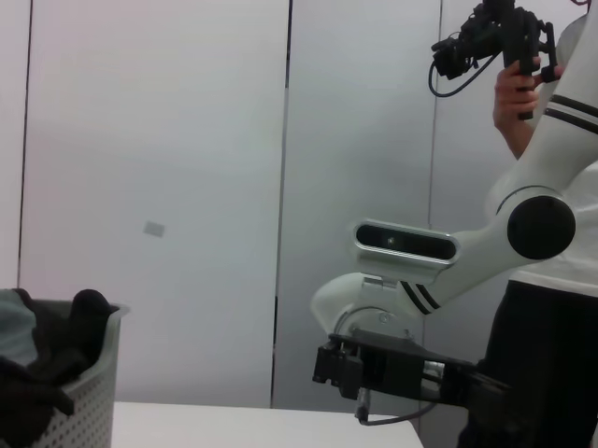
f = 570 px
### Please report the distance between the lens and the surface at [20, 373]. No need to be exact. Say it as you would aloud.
Thirty-four centimetres

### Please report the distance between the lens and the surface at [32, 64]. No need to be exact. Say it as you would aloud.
Eighty-three centimetres

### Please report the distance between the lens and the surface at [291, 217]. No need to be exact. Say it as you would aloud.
Ninety-three centimetres

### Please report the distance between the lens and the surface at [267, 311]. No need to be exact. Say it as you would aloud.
Ninety-one centimetres

